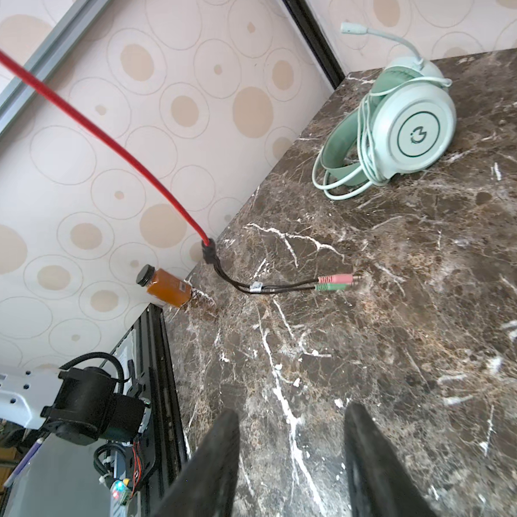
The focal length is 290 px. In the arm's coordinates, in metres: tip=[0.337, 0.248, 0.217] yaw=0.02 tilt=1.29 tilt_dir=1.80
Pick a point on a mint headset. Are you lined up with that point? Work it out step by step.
Mint headset: pixel (406, 130)
Where the gripper would land, going straight down: (454, 487)
Offset right in the image: about 0.082 m (measured parallel to the ground, though from here the point appears left of the landing spot)
Offset up in the image: about 0.314 m
Image right, in the arm's axes = (cos(yaw), sin(yaw)) = (cos(0.02), sin(0.02)) = (1.000, 0.020)
Image up, in the arm's axes = (-sin(yaw), cos(yaw)) = (-0.020, 1.000)
Move = offset right * image right + offset up * image up = 0.082 * (1.000, 0.020) + 0.314 * (-0.020, 1.000) = (0.076, 0.316) m
Target = tip + move = (0.337, 0.248) + (0.076, 0.316) = (0.413, 0.564) m
Length of the move = sqrt(0.076^2 + 0.316^2) = 0.325 m
Lined up (within 0.02 m)? 0.325 >= 0.02, so no
